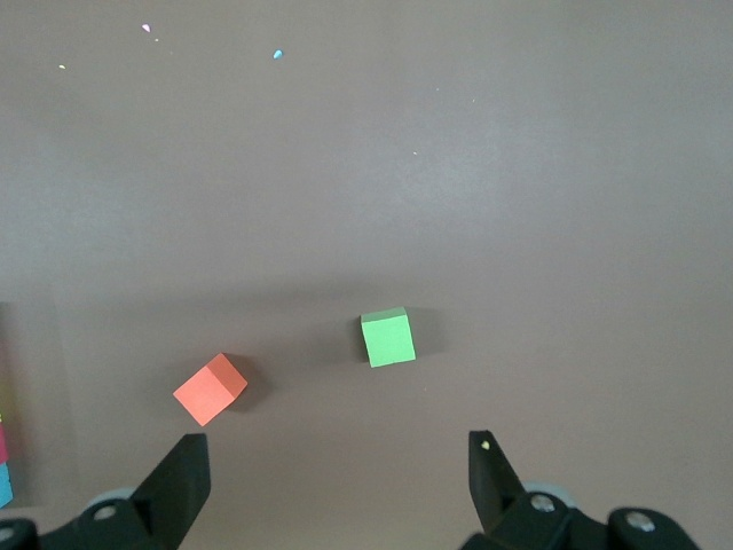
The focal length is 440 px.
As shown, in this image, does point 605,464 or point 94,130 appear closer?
point 94,130

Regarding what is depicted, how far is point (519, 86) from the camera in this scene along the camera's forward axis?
0.578 m

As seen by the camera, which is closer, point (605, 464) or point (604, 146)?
point (604, 146)

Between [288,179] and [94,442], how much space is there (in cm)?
48.4

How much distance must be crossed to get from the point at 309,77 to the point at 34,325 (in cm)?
52.5

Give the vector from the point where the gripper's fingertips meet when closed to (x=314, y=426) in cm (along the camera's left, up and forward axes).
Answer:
(6.9, -15.7, 47.8)

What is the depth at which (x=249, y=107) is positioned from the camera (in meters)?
0.588

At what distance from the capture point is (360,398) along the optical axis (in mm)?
635

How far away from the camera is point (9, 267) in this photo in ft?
2.037

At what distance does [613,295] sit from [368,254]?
0.343 metres

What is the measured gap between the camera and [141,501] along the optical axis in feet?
0.367

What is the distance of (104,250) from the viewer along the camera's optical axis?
0.616m

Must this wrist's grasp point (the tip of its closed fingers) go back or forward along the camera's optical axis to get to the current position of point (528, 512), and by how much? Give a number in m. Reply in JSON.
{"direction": "back", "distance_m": 0.062}

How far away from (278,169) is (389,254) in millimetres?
190

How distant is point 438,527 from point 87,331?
58.7 centimetres

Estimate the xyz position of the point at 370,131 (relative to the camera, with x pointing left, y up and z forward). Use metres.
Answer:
(-0.002, 0.194, 0.589)

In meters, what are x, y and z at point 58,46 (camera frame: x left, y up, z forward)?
(0.411, 0.306, 0.582)

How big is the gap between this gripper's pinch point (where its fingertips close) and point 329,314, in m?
0.459

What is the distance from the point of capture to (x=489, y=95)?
580 millimetres

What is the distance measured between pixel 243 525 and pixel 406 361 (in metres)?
0.353

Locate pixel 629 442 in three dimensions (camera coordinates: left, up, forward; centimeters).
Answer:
(-37.6, -24.0, 63.5)

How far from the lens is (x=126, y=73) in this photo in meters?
0.585

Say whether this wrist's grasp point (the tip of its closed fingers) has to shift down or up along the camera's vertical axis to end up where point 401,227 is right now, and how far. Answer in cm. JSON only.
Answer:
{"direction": "up", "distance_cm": 12.7}

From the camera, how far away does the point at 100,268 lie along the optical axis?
61.9 cm
